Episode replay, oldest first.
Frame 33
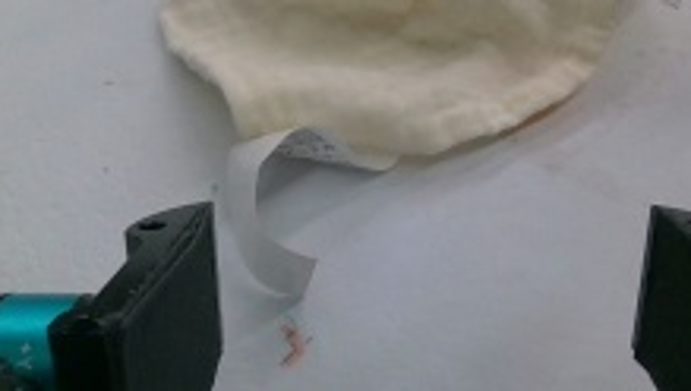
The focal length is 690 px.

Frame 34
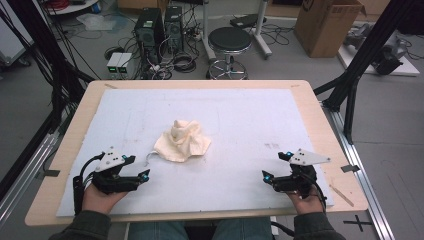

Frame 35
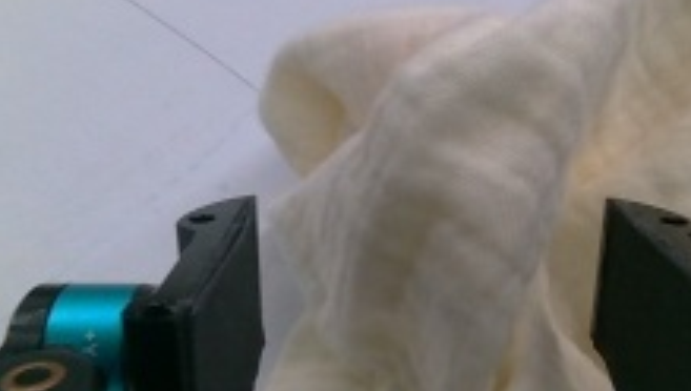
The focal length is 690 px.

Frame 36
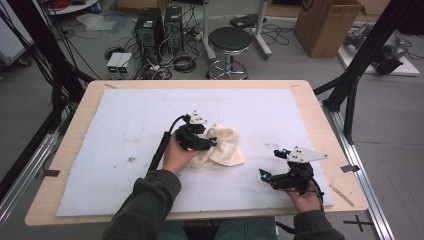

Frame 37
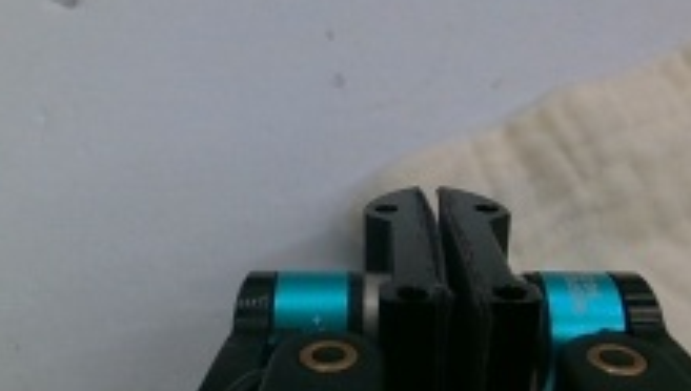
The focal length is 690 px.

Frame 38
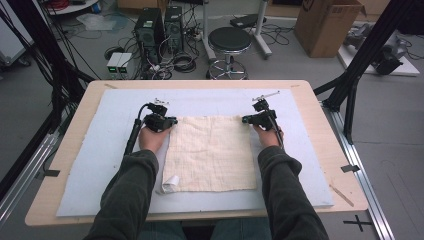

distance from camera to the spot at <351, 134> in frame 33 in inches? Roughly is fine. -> The distance from the camera to the spot at <351, 134> in frame 33 is 8 inches.
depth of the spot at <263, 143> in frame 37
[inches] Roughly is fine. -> The estimated depth of the spot at <263, 143> in frame 37 from the camera is 5 inches.
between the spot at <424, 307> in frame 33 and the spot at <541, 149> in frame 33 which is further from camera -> Of the spot at <424, 307> in frame 33 and the spot at <541, 149> in frame 33, the more remote from the camera is the spot at <541, 149> in frame 33.
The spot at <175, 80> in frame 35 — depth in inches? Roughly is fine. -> Seen from the camera, the spot at <175, 80> in frame 35 lies at a depth of 8 inches.
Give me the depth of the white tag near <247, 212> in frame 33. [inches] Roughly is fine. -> The white tag near <247, 212> in frame 33 lies at roughly 7 inches from the camera.
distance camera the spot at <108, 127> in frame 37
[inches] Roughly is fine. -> The camera sees the spot at <108, 127> in frame 37 at a depth of 5 inches.
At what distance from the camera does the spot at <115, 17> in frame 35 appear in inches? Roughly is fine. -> The spot at <115, 17> in frame 35 has a depth from the camera of 8 inches.
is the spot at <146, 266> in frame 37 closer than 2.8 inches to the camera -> nope
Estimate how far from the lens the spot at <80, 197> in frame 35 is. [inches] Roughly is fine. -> The range from the camera to the spot at <80, 197> in frame 35 is 7 inches.
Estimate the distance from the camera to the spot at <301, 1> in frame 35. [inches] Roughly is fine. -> The z-distance from the camera to the spot at <301, 1> in frame 35 is 9 inches.
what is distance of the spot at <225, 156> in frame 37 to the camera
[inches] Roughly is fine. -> Looking through the camera, the spot at <225, 156> in frame 37 is about 5 inches away.
